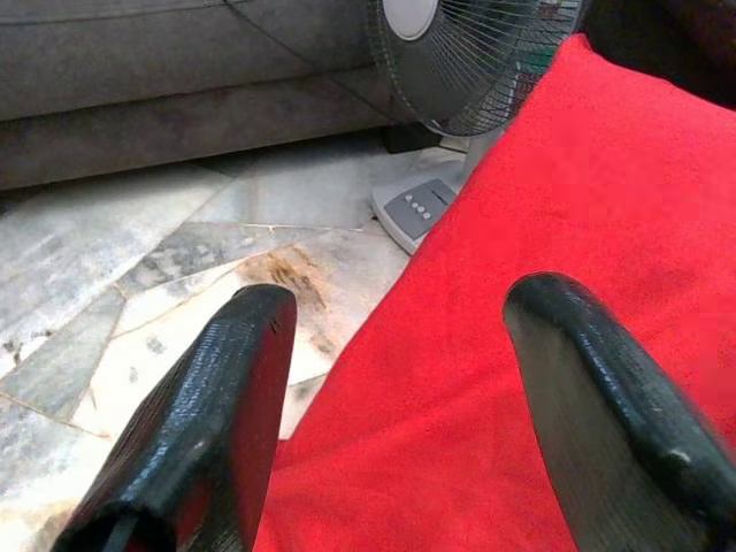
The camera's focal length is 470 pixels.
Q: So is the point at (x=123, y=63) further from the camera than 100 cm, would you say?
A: no
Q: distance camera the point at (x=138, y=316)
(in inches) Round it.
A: ~26 in
